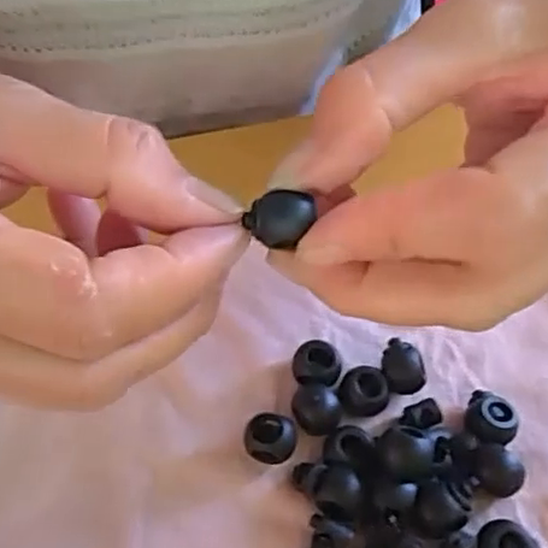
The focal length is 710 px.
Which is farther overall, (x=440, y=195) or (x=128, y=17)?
(x=128, y=17)

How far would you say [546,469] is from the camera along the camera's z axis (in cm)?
21.9

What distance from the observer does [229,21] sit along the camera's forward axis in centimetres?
26.2

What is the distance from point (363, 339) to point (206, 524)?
3.09 inches

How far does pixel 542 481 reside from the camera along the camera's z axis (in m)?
0.217

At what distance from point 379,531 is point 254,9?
0.181 meters

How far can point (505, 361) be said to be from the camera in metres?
0.241

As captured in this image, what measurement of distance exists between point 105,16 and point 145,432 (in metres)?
0.147

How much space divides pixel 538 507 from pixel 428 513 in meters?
0.036

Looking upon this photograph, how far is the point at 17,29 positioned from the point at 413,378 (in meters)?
0.183

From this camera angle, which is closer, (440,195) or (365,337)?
(440,195)

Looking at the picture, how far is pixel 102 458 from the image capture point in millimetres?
210

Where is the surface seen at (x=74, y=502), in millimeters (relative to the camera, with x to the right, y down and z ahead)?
(-58, 67, 204)

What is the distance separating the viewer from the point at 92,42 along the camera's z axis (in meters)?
0.262

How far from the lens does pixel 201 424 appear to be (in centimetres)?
22.0

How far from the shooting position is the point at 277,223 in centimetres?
16.5

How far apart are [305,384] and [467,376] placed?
0.056 m

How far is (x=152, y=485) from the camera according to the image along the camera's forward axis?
209mm

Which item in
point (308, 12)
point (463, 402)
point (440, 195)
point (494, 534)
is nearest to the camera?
point (440, 195)

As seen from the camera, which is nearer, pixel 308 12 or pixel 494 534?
pixel 494 534

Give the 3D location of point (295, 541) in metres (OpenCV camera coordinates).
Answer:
(0.006, 0.078, 0.208)

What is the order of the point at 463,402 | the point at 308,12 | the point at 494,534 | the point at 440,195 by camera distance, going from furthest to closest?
1. the point at 308,12
2. the point at 463,402
3. the point at 494,534
4. the point at 440,195

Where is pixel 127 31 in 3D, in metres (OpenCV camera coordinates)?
(-0.054, -0.089, 0.260)
